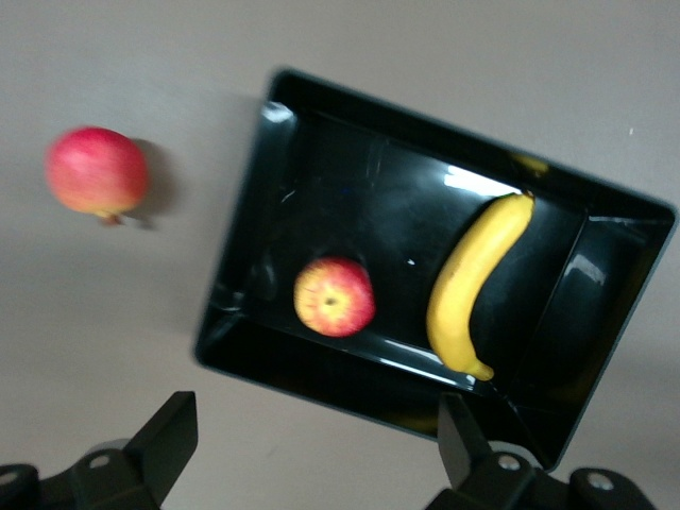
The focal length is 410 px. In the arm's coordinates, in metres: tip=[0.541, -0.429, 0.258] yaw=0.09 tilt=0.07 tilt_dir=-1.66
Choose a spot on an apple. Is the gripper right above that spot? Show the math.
Apple: at (334, 302)
Where the gripper would land: (334, 297)
Error right in the picture: about 0.000 m
Error up in the picture: about -0.004 m
Picture right, in the arm's axes = (cos(yaw), sin(yaw)) = (cos(0.09), sin(0.09)) = (0.996, 0.090)
Picture up, in the arm's axes = (-sin(yaw), cos(yaw)) = (-0.090, 0.996)
Move = error right * picture right + error up * picture up = 0.000 * (0.996, 0.090) + (-0.004) * (-0.090, 0.996) = (0.000, -0.004) m
Goal = tip + move = (0.541, -0.429) + (0.000, -0.004) = (0.541, -0.433) m
Length of the move = sqrt(0.000^2 + (-0.004)^2) = 0.004 m
Lined up (within 0.02 m)? 0.004 < 0.02, so yes
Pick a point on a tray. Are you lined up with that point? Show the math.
Tray: at (357, 177)
Where the gripper would land: (334, 297)
Error right in the picture: about 0.022 m
Error up in the picture: about 0.102 m
Picture right, in the arm's axes = (cos(yaw), sin(yaw)) = (cos(0.09), sin(0.09)) = (0.996, 0.090)
Picture up, in the arm's axes = (-sin(yaw), cos(yaw)) = (-0.090, 0.996)
Move = error right * picture right + error up * picture up = 0.022 * (0.996, 0.090) + 0.102 * (-0.090, 0.996) = (0.013, 0.104) m
Goal = tip + move = (0.541, -0.429) + (0.013, 0.104) = (0.554, -0.325) m
Length of the move = sqrt(0.013^2 + 0.104^2) = 0.105 m
Lined up (within 0.02 m)? 0.105 >= 0.02, so no
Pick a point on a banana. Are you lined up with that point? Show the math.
Banana: at (502, 223)
Where the gripper would land: (334, 297)
Error right in the picture: about 0.150 m
Error up in the picture: about 0.058 m
Picture right, in the arm's axes = (cos(yaw), sin(yaw)) = (cos(0.09), sin(0.09)) = (0.996, 0.090)
Picture up, in the arm's axes = (-sin(yaw), cos(yaw)) = (-0.090, 0.996)
Move = error right * picture right + error up * picture up = 0.150 * (0.996, 0.090) + 0.058 * (-0.090, 0.996) = (0.144, 0.071) m
Goal = tip + move = (0.541, -0.429) + (0.144, 0.071) = (0.685, -0.358) m
Length of the move = sqrt(0.144^2 + 0.071^2) = 0.161 m
Lined up (within 0.02 m)? 0.161 >= 0.02, so no
